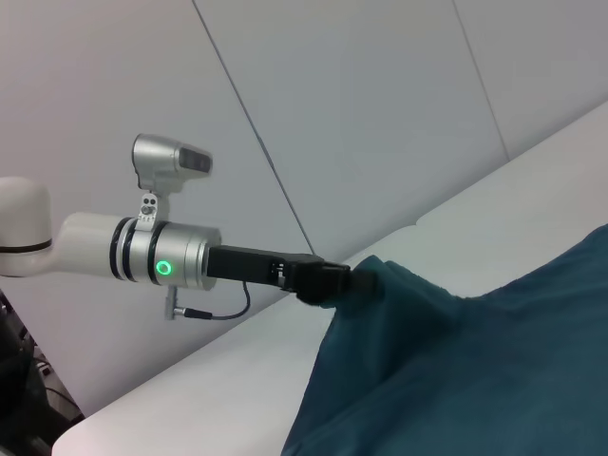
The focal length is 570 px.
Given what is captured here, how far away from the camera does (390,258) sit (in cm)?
82.4

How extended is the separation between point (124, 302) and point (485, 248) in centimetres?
49.4

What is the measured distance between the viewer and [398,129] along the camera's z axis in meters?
0.924

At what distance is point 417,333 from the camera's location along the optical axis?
0.540 metres

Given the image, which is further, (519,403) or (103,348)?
(103,348)

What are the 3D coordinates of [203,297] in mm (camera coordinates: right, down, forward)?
(-157, 100, 857)

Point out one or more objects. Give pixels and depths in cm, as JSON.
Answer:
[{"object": "cloth", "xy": [475, 370], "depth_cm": 47.7}]

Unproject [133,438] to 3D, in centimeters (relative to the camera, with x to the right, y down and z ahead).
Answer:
(-20.2, 23.9, 66.8)

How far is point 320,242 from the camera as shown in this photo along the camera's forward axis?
0.911 metres

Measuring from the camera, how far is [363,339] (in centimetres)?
53.4

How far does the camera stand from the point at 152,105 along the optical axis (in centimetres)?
78.7

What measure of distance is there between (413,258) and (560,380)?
36.5 centimetres

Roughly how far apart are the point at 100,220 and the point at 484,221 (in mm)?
508

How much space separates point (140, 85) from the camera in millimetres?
776

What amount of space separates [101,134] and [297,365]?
1.315 ft

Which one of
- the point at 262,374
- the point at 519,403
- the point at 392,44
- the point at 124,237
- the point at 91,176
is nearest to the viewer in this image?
the point at 519,403

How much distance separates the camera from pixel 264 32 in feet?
2.715
